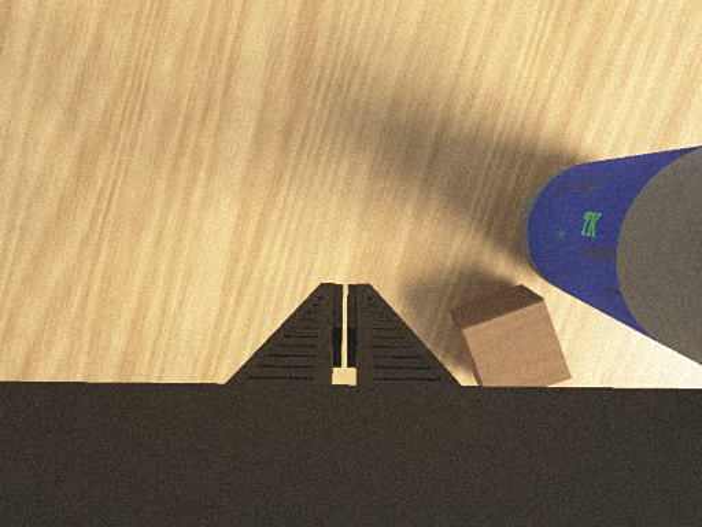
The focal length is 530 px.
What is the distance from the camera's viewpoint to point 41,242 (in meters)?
0.265

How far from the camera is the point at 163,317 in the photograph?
26.6cm

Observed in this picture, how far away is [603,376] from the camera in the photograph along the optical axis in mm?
258

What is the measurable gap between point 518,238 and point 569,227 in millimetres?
68

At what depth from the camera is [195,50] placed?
0.249 metres

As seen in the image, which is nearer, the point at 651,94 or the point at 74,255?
the point at 651,94

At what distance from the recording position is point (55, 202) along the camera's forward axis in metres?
0.262

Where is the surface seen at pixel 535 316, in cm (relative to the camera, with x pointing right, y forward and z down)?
(7.6, 22.0, 2.2)

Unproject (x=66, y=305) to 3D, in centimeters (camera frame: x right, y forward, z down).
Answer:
(-14.3, 26.8, 2.1)

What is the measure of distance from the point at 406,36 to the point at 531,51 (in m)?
0.057

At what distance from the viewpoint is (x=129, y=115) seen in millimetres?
254

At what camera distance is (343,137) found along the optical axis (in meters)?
0.250

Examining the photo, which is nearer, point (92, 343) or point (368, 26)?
point (368, 26)

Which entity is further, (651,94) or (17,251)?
(17,251)

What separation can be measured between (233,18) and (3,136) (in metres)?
0.126

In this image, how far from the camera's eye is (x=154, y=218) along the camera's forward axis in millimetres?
260

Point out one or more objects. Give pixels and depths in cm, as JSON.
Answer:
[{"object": "bottle", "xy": [625, 242], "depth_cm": 14.2}, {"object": "cube", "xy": [510, 339], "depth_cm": 22.1}]

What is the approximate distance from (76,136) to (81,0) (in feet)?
0.204
